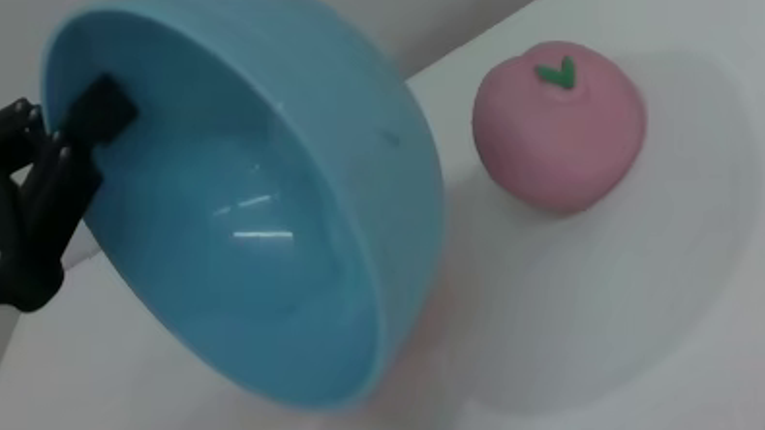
To place the bowl located at 266,210 at the pink fruit located at 558,122, the robot would have to move it horizontally to the right in the image.
In this shot, the vertical image direction of the bowl located at 266,210 with respect to the pink fruit located at 558,122 is down.
